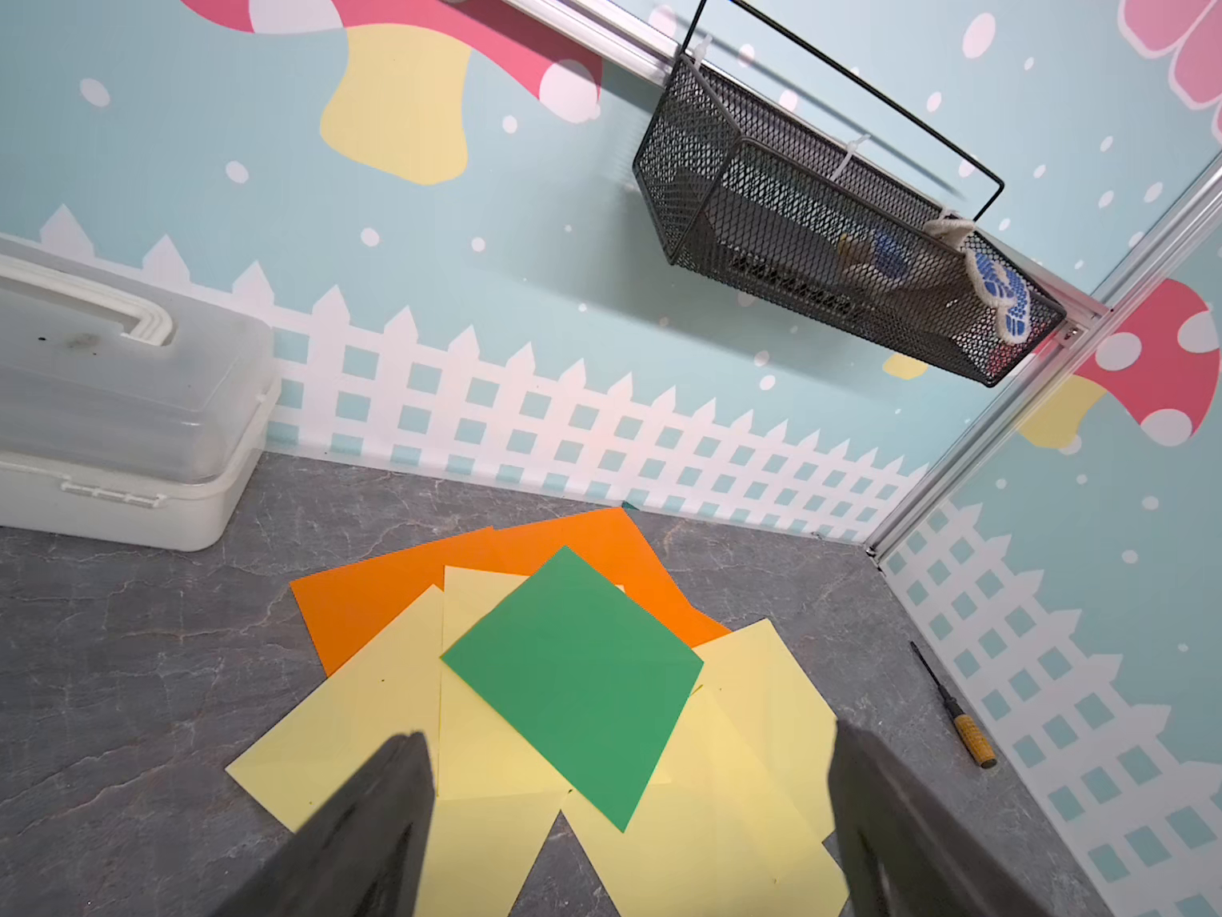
the green paper @ (569,658) - width: 192mm.
the yellow sheet @ (771,702) z-depth: 565mm.
farther from viewpoint the green paper @ (569,658) vs the screwdriver @ (968,731): The screwdriver.
the screwdriver @ (968,731) to the green paper @ (569,658) straight line: 506mm.
